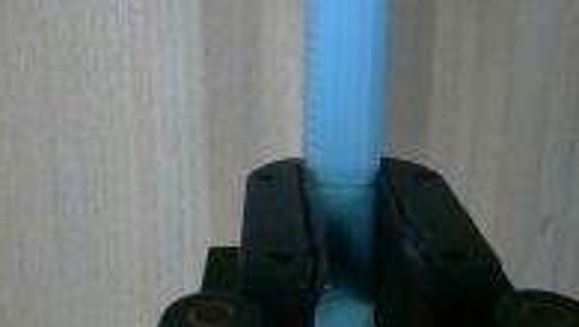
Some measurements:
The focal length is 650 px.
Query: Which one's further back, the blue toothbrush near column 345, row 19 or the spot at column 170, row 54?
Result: spot at column 170, row 54
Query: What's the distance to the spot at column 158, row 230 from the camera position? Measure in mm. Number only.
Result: 152
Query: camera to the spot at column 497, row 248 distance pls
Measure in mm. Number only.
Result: 149
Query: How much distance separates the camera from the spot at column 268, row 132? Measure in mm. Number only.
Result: 146
